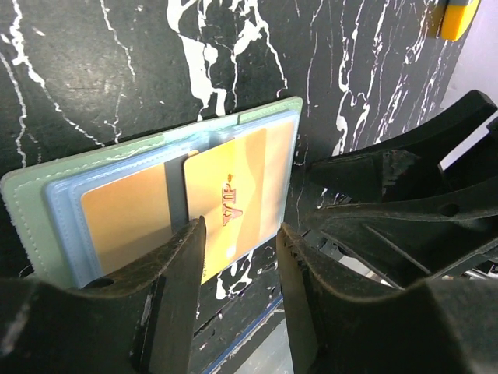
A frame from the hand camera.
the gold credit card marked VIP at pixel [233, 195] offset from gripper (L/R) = 4 millimeters left
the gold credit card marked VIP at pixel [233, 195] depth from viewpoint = 172 millimeters
